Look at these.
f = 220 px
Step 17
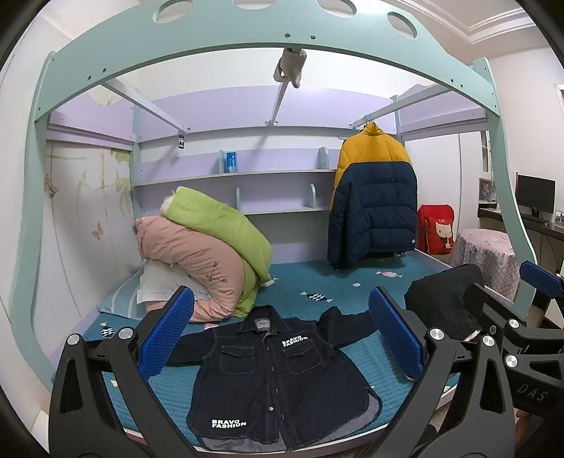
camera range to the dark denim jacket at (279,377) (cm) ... 53.5
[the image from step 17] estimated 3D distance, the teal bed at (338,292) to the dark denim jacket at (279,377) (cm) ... 59.1
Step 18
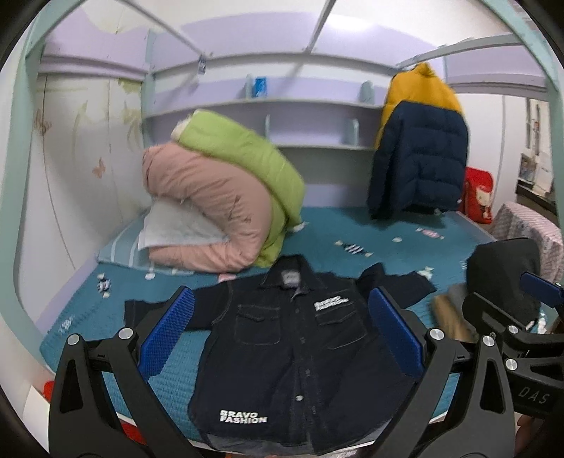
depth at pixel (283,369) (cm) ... 39.6
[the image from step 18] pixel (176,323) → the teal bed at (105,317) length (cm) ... 66.5
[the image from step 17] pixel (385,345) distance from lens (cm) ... 62.0
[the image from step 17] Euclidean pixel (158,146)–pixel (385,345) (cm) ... 162.9
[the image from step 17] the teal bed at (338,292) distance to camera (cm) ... 103.2
